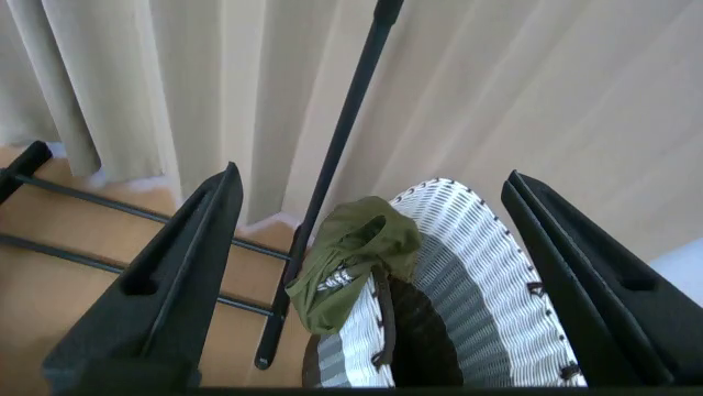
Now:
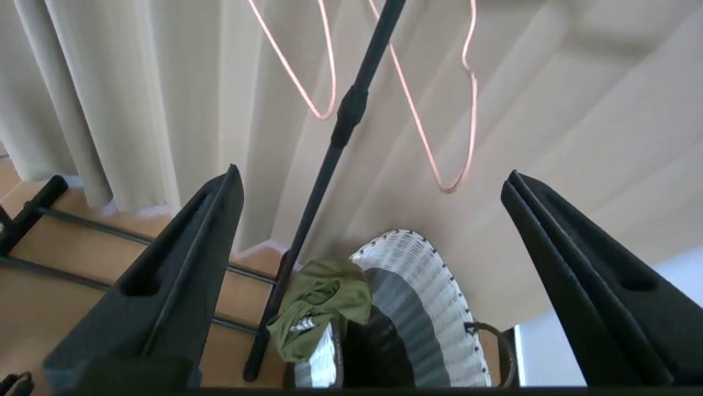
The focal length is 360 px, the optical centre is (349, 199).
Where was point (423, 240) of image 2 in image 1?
[467, 191]
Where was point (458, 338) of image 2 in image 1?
[519, 303]
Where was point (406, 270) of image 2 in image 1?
[446, 231]
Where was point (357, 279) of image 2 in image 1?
[401, 222]
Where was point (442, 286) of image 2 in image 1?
[493, 244]
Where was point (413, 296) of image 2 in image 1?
[454, 262]
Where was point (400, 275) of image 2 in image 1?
[438, 238]
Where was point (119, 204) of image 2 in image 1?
[109, 173]
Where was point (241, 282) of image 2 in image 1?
[250, 258]
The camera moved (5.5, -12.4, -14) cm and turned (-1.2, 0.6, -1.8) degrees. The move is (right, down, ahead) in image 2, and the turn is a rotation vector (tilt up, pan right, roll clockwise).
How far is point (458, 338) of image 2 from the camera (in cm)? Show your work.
Match in image 1: (519, 303)
Lens distortion: small
Without the rotation = (519, 303) rotated by (1.2, -0.6, 1.8) degrees = (510, 300)
Disparity in x = 510 − 458 = 52 px
Pixels from centre = 510 − 349 = 161 px
Depth = (focal length × move right − pixels from centre × move ahead) / disparity = (360 × 5.5 − 161 × (-14)) / 52 = (1980 − (-2254)) / 52 = 4234 / 52 = 81.4 cm
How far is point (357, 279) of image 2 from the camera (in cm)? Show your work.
Match in image 1: (401, 222)
Lens distortion: small
Without the rotation = (401, 222) rotated by (1.2, -0.6, 1.8) degrees = (396, 216)
Disparity in y = 216 − 279 = -63 px
Pixels from centre = 216 − 199 = 17 px
Depth = (focal length × move down − pixels from centre × move ahead) / disparity = (360 × (-12.4) − 17 × (-14)) / (-63) = (-4464 − (-238)) / (-63) = -4226 / (-63) = 67.1 cm
